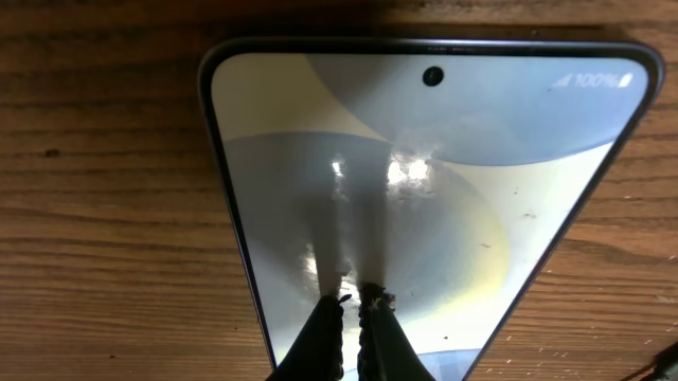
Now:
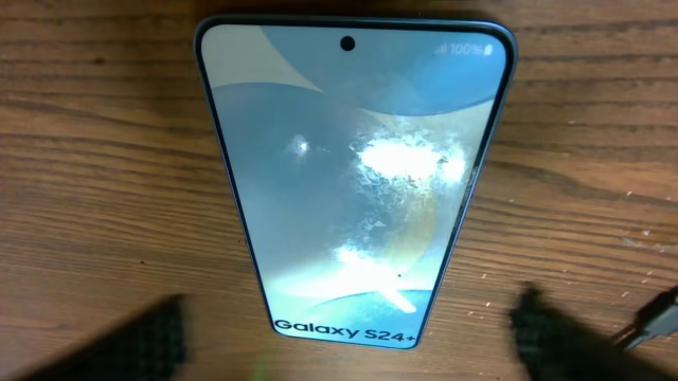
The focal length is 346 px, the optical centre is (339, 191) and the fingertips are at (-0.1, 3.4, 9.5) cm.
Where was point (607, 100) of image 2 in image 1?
[669, 175]
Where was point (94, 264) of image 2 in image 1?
[48, 363]
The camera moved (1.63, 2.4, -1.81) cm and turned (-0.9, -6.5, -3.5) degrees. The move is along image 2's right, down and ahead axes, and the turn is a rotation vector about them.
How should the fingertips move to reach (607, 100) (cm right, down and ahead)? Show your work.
In image 1: (669, 175)
Lens distortion: small
Corrected for the turn = (669, 175) rotated by (0.9, 6.5, 3.5) degrees = (754, 191)
Shift in x = 754 - 607 = 147 px
Pixels from centre = 754 - 339 = 415 px
Depth = (focal length * move right - pixels from centre * move ahead) / shift = (346 * 1.63 - 415 * (-1.81)) / 147 = (563.98 - (-751.15)) / 147 = 1315.13 / 147 = 8.9 cm
Right of the camera = (x - centre x) * depth / focal length = (607 - 339) * 8.9 / 346 = 6.9 cm
Down from the camera = (y - centre y) * depth / focal length = (100 - 191) * 8.9 / 346 = -2.3 cm
Offset = (right, down, depth) - fingertips = (6.9, -2.3, 8.9) - (-0.1, 3.4, 9.5) = (7.0, -5.7, -0.6) cm
If I closed now, would that point be between the fingertips? no
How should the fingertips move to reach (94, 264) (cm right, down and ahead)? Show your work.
In image 1: (48, 363)
Lens distortion: small
Corrected for the turn = (48, 363) rotated by (0.9, 6.5, 3.5) degrees = (103, 327)
Shift in y = 327 - 264 = 63 px
Pixels from centre = 327 - 191 = 136 px
Depth = (focal length * move down - pixels from centre * move ahead) / shift = (346 * 2.4 - 136 * (-1.81)) / 63 = (830.4 - (-246.16)) / 63 = 1076.56 / 63 = 17.1 cm
Right of the camera: about -12.3 cm
Down from the camera: about 3.7 cm
Offset = (right, down, depth) - fingertips = (-12.3, 3.7, 17.1) - (-0.1, 3.4, 9.5) = (-12.2, 0.3, 7.6) cm
If I closed now, would that point be between the fingertips? no
